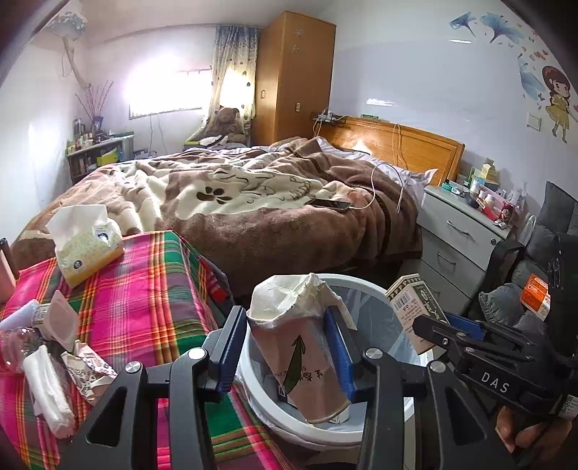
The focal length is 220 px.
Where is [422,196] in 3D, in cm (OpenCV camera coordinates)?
(55.3, -23.6, 76.8)

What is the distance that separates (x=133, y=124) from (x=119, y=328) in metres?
2.642

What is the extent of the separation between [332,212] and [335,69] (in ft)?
6.255

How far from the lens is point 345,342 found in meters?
0.082

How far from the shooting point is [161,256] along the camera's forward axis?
13.18 inches

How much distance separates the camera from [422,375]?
0.061 meters

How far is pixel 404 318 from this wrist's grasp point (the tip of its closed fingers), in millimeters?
111

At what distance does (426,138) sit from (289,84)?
4.256 feet

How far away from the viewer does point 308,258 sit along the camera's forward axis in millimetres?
630

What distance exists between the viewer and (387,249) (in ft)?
2.638

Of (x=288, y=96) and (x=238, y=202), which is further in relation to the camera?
(x=288, y=96)

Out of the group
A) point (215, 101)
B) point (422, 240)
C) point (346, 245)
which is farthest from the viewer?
point (215, 101)

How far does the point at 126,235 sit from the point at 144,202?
187 mm

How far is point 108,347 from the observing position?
0.590ft

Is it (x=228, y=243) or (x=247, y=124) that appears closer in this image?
(x=228, y=243)

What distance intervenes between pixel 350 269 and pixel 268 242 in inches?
13.58

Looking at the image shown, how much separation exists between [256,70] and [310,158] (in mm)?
1730

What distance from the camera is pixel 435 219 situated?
0.715m

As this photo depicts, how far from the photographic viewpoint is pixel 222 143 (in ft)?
6.705

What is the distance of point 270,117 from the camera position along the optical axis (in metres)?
1.818

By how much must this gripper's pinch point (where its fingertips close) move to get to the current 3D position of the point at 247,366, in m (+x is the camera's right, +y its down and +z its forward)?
(-0.039, 0.078, 0.069)

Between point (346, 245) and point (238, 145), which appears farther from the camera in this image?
point (238, 145)

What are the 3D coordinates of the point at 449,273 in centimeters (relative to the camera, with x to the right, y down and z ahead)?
(63.9, 7.9, 70.5)

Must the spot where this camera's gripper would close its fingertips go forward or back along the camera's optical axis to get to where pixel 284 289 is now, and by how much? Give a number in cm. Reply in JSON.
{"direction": "back", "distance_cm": 1.9}

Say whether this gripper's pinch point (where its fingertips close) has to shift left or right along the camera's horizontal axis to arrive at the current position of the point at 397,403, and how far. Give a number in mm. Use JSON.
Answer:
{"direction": "right", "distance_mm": 32}

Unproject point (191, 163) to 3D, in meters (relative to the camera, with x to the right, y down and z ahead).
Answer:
(-0.577, -0.544, 1.180)

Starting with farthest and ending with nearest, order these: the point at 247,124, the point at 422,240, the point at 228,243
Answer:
1. the point at 247,124
2. the point at 422,240
3. the point at 228,243
